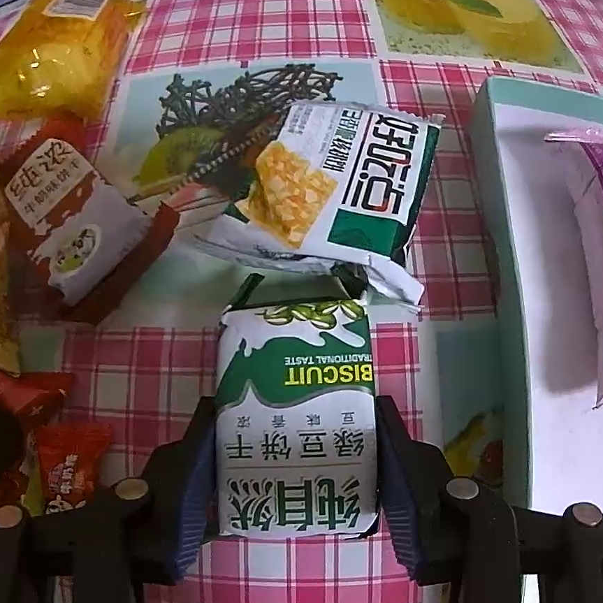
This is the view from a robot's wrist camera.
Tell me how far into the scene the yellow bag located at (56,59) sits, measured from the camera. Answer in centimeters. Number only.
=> 12.6
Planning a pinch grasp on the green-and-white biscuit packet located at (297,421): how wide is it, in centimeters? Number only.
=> 3.9
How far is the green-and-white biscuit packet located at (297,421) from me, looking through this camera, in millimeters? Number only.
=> 101
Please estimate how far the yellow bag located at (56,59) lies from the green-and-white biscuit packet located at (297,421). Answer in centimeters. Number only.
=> 15.1
